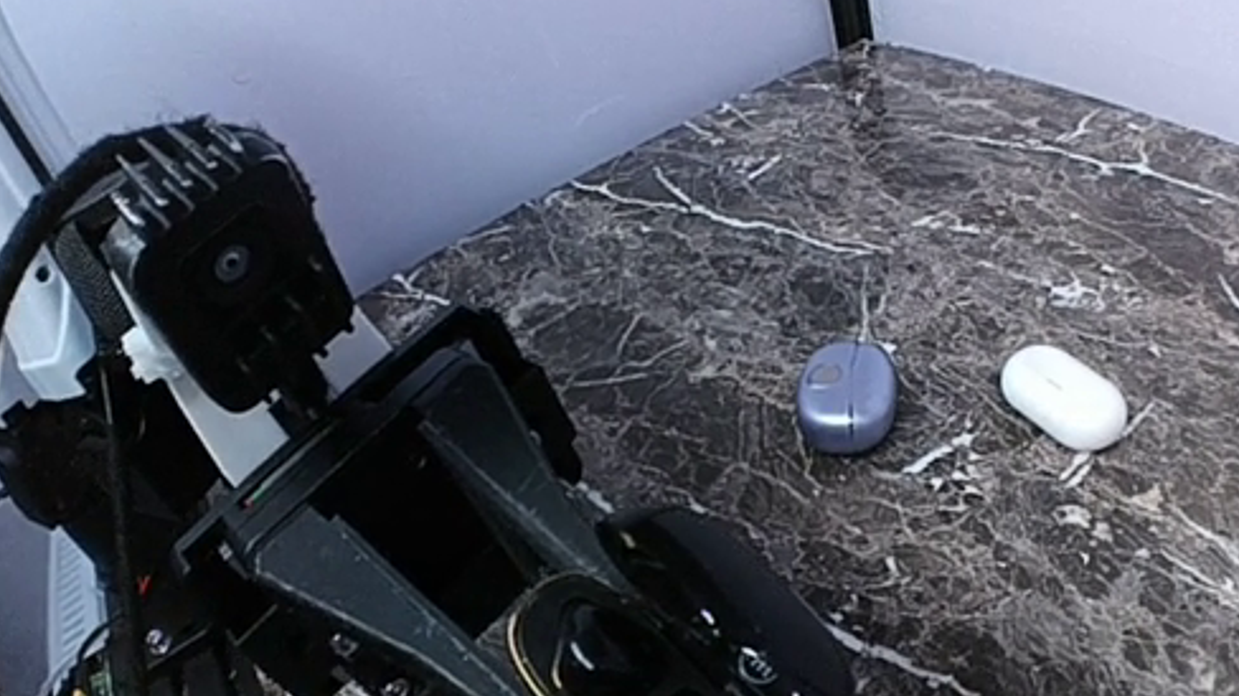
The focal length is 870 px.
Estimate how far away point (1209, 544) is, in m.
0.304
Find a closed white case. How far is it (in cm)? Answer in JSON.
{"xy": [1065, 400], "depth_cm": 35.8}
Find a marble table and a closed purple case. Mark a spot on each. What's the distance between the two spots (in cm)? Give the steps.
Marble table: pixel (1179, 638), depth ≈ 28.0 cm
Closed purple case: pixel (849, 400), depth ≈ 38.7 cm
Difference across the image ≈ 14.3 cm
Depth difference = 38.7 - 28.0 = 10.7 cm
Distance = sqrt(difference across the image^2 + depth difference^2) = sqrt(14.3^2 + 10.7^2) = 17.9 cm
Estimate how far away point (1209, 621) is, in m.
0.280
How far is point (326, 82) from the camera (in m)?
0.593
